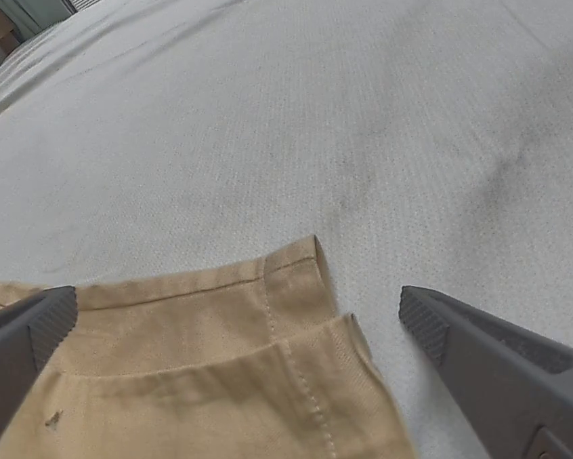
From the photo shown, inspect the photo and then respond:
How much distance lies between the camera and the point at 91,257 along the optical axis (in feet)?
0.615

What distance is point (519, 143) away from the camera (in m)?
0.128

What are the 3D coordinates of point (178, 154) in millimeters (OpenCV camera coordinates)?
(-68, -45, 212)

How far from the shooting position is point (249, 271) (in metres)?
0.137

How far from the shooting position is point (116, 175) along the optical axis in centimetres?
22.5

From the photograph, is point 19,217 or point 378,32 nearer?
point 378,32

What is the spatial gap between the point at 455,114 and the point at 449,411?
0.118 m

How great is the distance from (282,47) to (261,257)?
0.561 feet

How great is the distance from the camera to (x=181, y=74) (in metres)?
0.278

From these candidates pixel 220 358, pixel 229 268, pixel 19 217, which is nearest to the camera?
pixel 220 358

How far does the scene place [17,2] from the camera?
857mm

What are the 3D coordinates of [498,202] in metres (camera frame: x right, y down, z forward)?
(0.077, -0.006, 0.122)

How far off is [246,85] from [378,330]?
0.592 feet

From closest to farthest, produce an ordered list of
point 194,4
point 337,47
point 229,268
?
point 229,268 < point 337,47 < point 194,4

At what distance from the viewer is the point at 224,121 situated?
21.3 cm

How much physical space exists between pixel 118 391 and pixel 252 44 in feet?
0.836

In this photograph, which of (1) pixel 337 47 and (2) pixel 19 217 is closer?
(1) pixel 337 47

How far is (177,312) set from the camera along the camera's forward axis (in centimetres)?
14.0

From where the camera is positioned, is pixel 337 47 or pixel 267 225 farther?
pixel 337 47

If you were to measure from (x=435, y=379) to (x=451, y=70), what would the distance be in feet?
0.470

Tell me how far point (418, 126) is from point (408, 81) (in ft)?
0.113

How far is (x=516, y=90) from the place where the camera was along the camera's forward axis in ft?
0.460

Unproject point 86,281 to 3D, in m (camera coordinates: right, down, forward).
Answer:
(-0.106, 0.033, 0.178)
